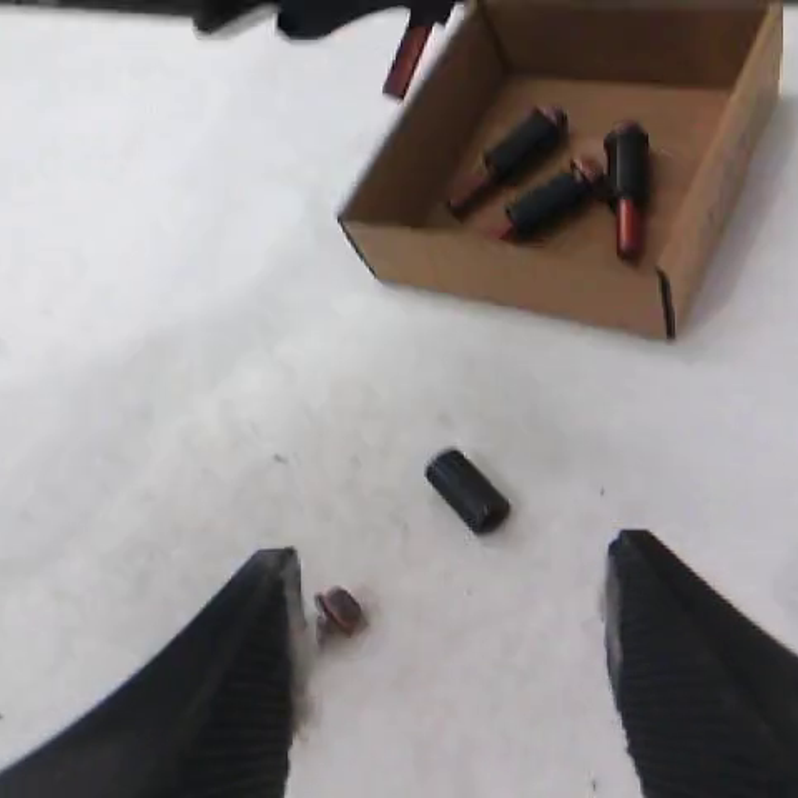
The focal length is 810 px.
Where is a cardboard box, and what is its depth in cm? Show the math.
Pixel: (694, 73)
Edge pixels: (407, 107), (742, 177)
Size in the image = √((742 − 407)² + (177 − 107)²) = 342 px
Real size ≈ 15.8 cm
Distance from the camera = focal length × real size / size in the image = 810 × 15.8 / 342 = 37.4 cm
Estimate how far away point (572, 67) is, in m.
0.44
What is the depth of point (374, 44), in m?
0.51
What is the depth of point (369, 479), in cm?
34.3
